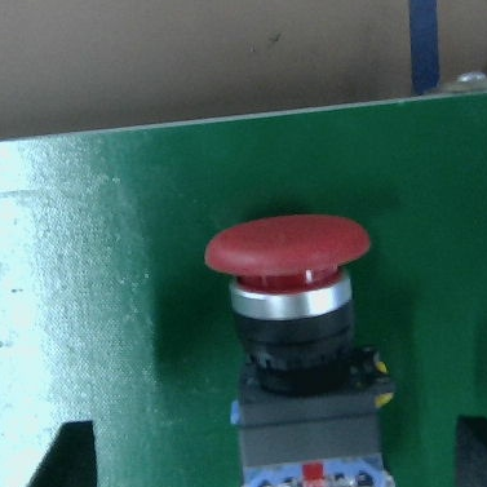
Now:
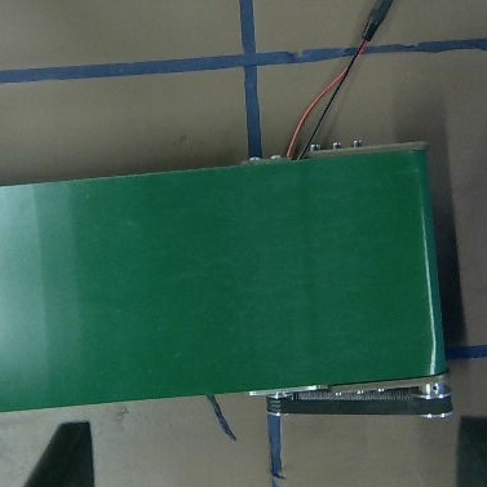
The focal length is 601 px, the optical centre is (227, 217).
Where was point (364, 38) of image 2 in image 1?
out of view
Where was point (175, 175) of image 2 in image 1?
[281, 118]
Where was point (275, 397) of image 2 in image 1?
out of view
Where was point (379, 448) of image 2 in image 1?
out of view
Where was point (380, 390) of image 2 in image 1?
out of view
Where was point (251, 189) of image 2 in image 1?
[472, 152]
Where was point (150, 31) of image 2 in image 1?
out of view
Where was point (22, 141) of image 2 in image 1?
out of view
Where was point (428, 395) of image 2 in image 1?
out of view
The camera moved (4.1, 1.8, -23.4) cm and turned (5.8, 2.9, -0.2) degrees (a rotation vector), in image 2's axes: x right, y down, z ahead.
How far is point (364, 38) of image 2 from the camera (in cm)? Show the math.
Same point in image 1: out of view, so can't triangulate
Depth ~ 46.4 cm
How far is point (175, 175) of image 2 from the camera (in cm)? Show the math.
Same point in image 1: (281, 118)
Lens distortion: small
Corrected for the turn = (281, 118) rotated by (-5.8, -2.9, 0.2) degrees = (250, 180)
Disparity in x = 250 - 175 = 75 px
Pixels from centre = 250 - 227 = 23 px
Depth = (focal length * move right - pixels from centre * move ahead) / disparity = (601 * 4.1 - 23 * (-23.4)) / 75 = (2464.1 - (-538.2)) / 75 = 3002.3 / 75 = 40.0 cm
